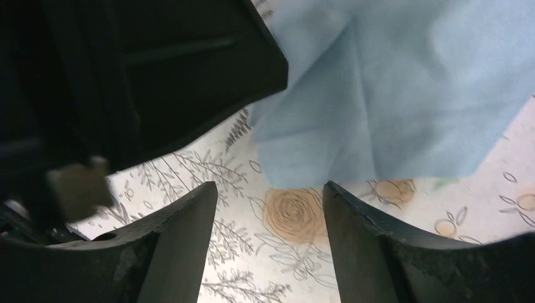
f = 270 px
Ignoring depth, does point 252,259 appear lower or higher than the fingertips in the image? lower
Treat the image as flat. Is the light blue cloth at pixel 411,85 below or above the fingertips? above
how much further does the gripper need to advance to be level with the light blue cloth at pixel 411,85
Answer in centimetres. 2.6
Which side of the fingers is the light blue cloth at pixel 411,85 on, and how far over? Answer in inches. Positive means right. 2.7
